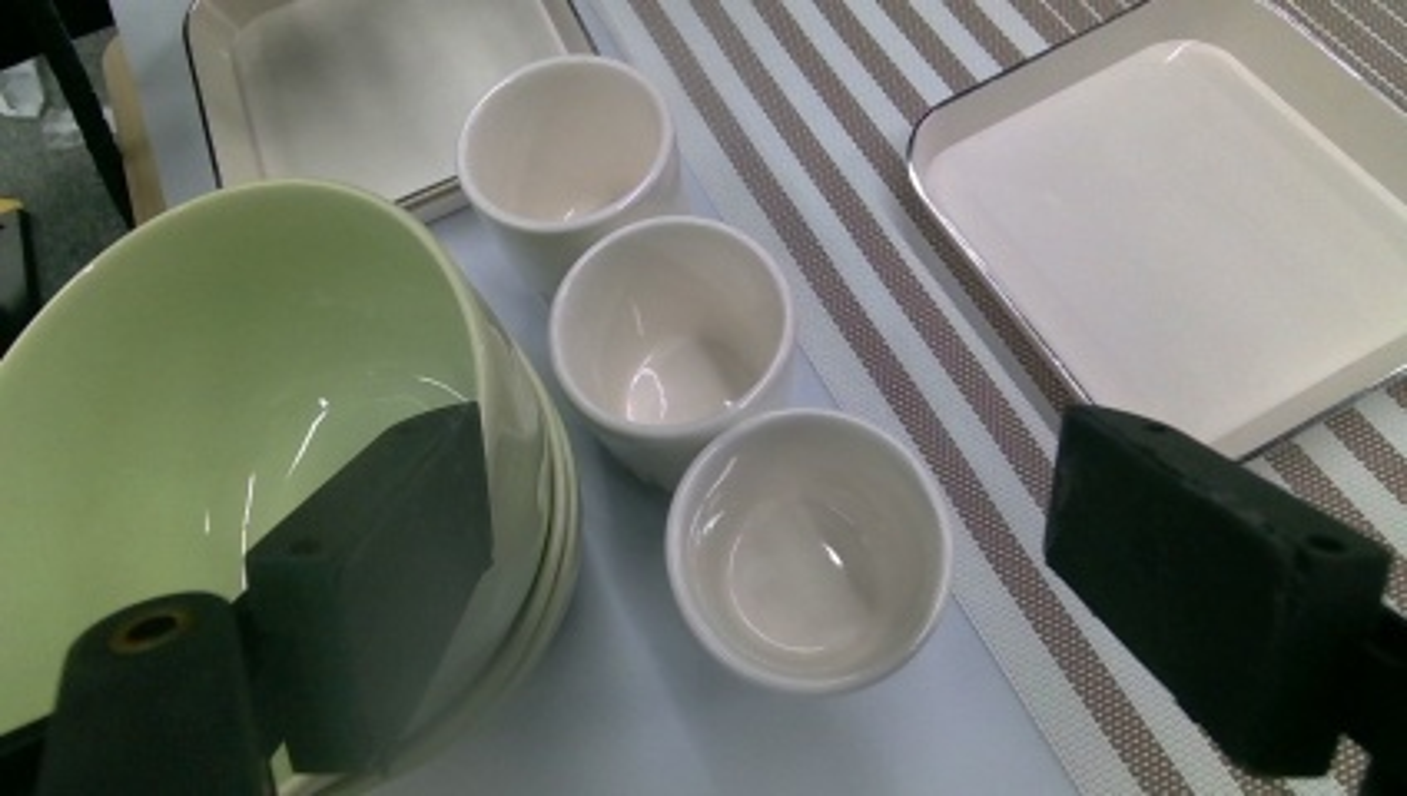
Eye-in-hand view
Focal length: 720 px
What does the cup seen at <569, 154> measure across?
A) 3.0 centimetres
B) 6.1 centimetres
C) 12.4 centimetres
B) 6.1 centimetres
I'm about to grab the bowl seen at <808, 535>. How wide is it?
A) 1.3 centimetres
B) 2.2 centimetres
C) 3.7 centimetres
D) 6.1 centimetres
D) 6.1 centimetres
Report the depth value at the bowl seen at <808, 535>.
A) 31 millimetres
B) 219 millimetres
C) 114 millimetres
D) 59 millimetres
B) 219 millimetres
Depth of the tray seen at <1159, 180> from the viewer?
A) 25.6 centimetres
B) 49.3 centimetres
A) 25.6 centimetres
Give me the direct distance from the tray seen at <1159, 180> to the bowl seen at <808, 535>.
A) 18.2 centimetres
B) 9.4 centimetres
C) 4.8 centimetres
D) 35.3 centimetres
A) 18.2 centimetres
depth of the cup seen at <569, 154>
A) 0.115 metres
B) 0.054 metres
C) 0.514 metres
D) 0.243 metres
D) 0.243 metres
